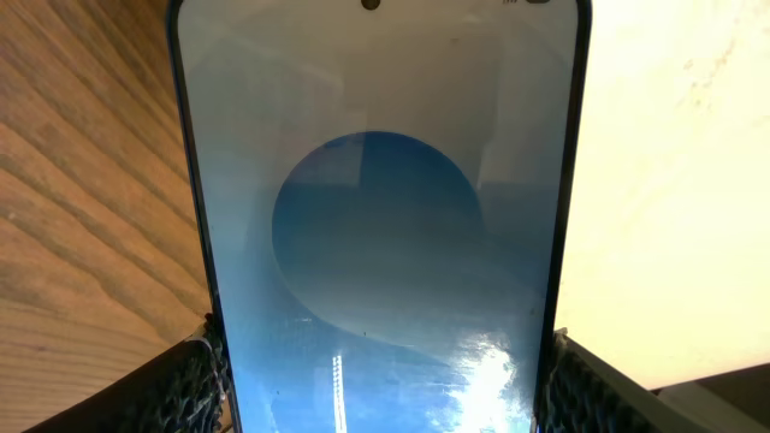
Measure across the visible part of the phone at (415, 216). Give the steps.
Real size ~ 7.5 cm
Opposite edges: (197, 216), (566, 216)
Apparent size = 566 - 197 = 369 px
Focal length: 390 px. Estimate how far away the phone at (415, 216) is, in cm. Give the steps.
Depth = focal length * real size / apparent size = 390 * 7.5 / 369 = 7.9 cm
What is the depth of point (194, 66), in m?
0.071
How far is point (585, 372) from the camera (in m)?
0.079
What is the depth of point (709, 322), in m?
0.456
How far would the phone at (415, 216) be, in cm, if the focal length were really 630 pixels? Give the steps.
Depth = focal length * real size / apparent size = 630 * 7.5 / 369 = 12.8 cm
